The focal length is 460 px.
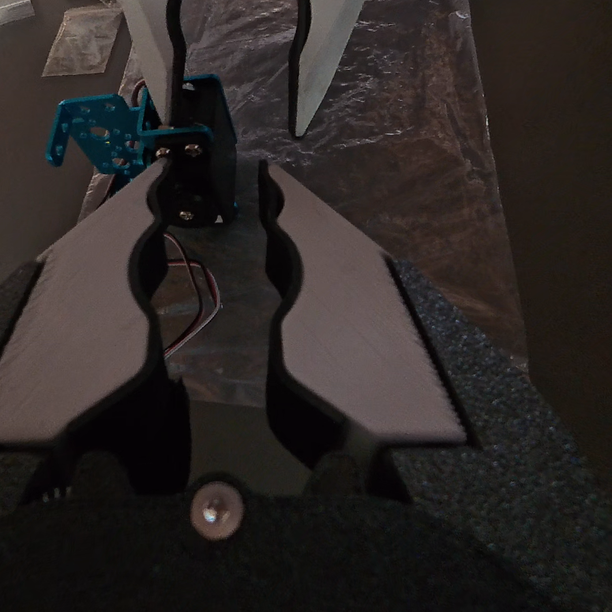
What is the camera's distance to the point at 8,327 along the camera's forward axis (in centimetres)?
7.3

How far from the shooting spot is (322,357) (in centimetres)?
7.9

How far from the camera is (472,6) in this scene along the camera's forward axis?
21.9cm

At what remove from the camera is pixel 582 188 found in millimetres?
189

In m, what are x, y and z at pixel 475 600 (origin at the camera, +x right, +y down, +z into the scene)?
(0.015, 0.027, 0.056)

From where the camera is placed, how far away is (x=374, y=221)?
18.9 centimetres

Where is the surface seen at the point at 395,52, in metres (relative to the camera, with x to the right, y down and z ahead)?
(0.043, -0.123, 0.213)

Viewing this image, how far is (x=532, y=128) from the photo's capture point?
197 mm

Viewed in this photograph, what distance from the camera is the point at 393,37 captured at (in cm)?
21.6

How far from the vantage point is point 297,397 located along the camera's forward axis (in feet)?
0.25

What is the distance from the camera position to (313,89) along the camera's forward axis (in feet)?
0.46
